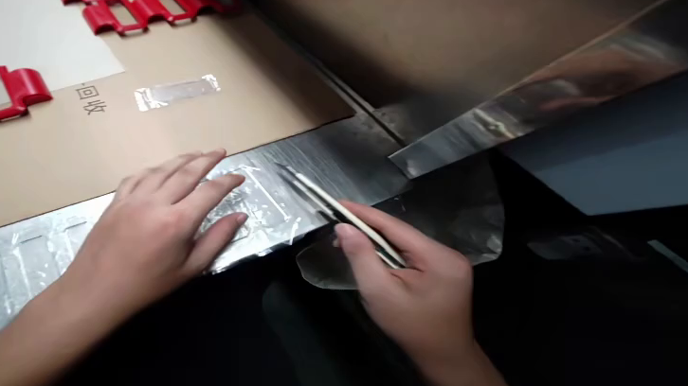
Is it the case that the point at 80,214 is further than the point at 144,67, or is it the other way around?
the point at 144,67

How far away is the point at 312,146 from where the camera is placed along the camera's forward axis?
33.2cm

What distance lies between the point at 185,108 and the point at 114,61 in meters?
0.13

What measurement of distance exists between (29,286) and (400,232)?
0.30m

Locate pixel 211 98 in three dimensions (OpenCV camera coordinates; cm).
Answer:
(-14.2, -14.3, 30.5)

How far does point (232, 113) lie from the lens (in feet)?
1.01

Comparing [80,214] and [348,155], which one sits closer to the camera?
[80,214]

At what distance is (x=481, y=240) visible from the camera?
0.59 meters

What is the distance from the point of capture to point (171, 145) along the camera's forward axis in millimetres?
269

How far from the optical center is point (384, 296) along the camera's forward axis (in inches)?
9.48

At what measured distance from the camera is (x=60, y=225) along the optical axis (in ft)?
0.66

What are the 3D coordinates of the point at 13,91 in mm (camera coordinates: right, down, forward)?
(-331, -137, 200)

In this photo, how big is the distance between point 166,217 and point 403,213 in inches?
23.74

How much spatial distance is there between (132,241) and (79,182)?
135mm

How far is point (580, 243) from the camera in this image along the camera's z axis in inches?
25.01

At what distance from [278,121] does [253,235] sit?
16.6cm

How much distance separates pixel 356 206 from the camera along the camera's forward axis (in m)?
0.27

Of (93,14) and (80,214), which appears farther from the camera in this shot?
(93,14)

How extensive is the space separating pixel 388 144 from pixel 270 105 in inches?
5.57

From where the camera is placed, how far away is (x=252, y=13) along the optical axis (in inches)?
14.00

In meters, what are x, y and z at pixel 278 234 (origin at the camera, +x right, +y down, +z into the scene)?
(-0.058, 0.051, 0.280)
